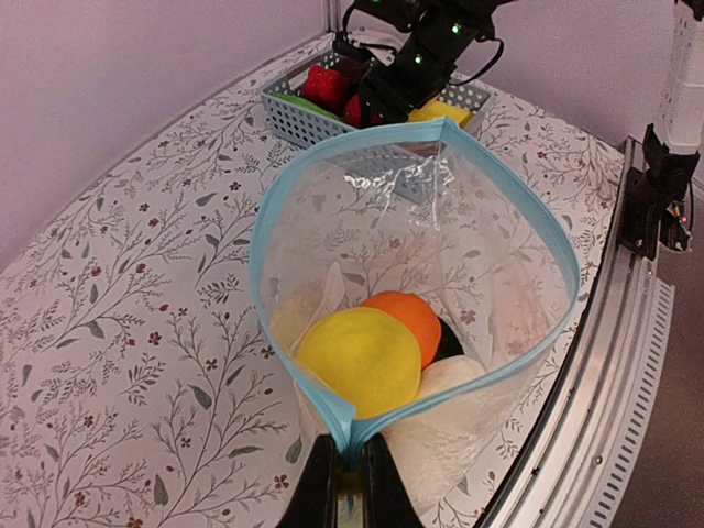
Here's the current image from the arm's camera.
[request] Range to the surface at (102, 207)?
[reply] 49.4 centimetres
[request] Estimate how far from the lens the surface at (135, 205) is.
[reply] 49.2 centimetres
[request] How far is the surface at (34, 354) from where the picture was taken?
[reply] 36.0 centimetres
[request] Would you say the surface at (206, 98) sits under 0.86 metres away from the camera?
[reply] yes
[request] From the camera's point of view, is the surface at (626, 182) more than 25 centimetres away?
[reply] yes
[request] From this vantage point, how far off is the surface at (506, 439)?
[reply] 31.5 centimetres
